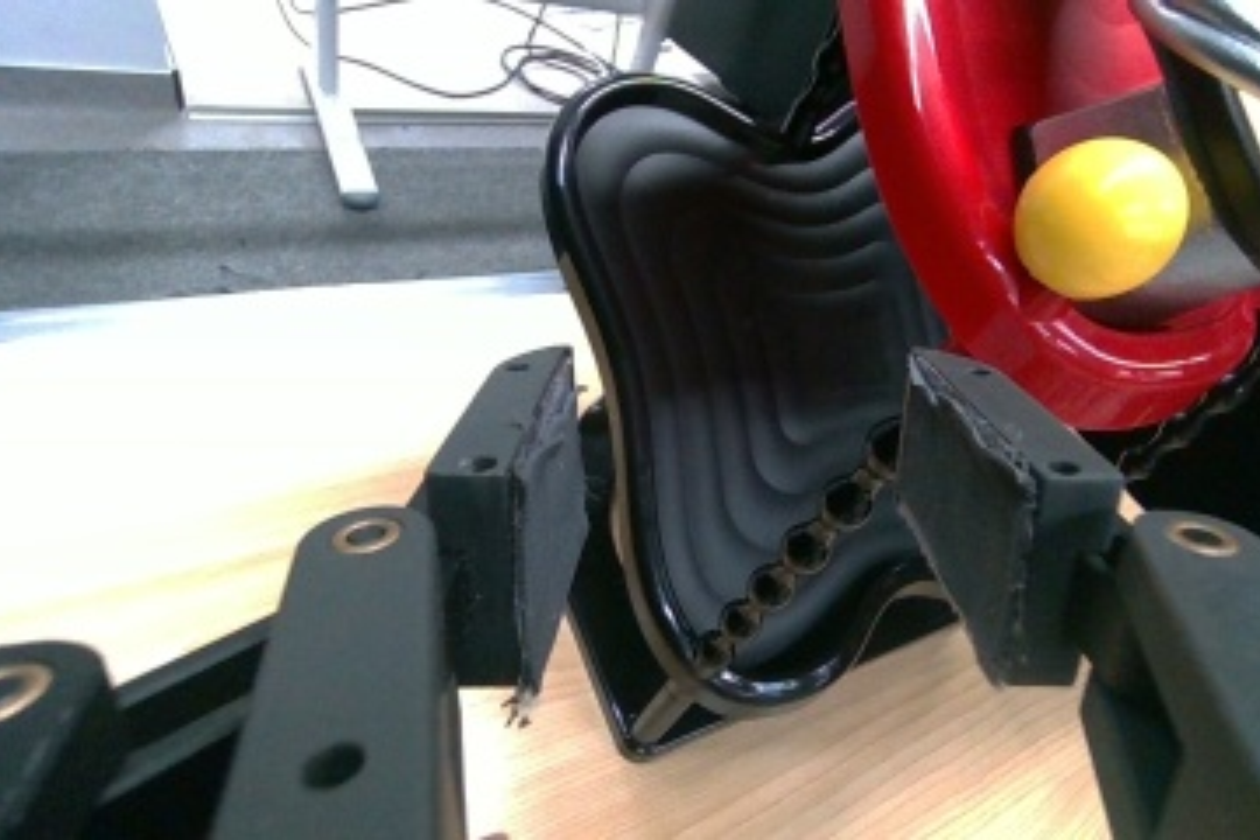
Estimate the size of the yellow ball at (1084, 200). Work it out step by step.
Actual span ≈ 3.0 cm
Endpoints: (1045, 161), (1154, 270)
Apparent span = √((1154 - 1045)² + (270 - 161)²) = 154 px
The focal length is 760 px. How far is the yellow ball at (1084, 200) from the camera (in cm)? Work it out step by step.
Distance from the camera = focal length × actual span / apparent span = 760 × 3.0 / 154 = 14.8 cm
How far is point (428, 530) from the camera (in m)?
0.07
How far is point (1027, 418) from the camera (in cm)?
8.9
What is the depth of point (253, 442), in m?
0.43
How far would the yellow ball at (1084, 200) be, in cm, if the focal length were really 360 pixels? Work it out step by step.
Distance from the camera = focal length × actual span / apparent span = 360 × 3.0 / 154 = 7.0 cm
